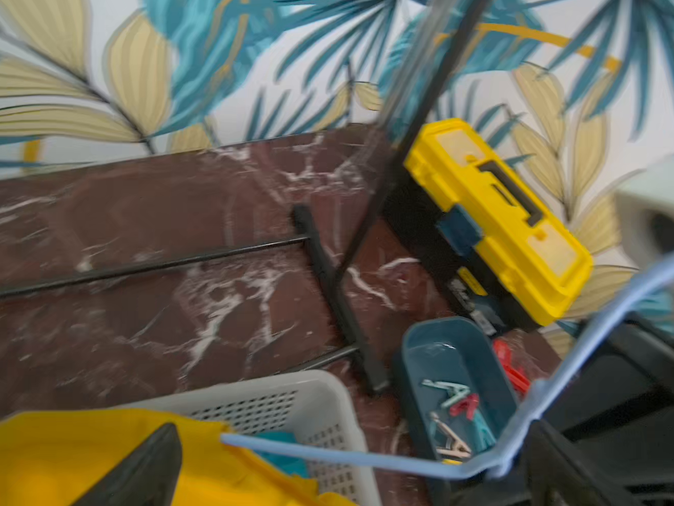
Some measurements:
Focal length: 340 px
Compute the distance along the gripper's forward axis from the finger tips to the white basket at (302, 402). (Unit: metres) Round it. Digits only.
0.20

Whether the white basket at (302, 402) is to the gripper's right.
no

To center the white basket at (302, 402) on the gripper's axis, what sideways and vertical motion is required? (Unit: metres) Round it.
0.05 left and 0.23 down

